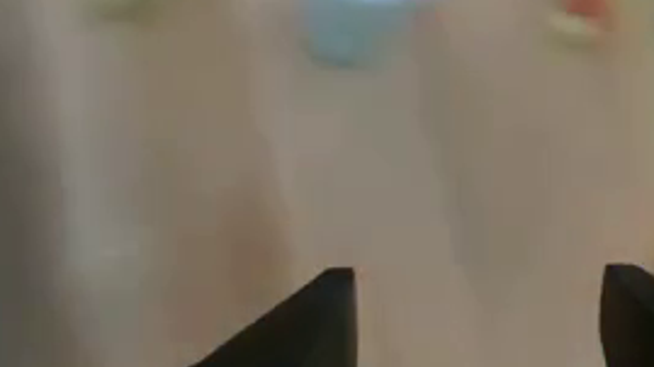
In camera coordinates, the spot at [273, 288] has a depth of 195 mm.
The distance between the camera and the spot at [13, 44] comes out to 196 mm.
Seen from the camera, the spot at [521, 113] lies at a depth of 202 mm.
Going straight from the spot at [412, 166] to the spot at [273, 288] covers 46 mm.
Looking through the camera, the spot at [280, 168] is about 197 mm away.
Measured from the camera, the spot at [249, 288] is 194 mm away.
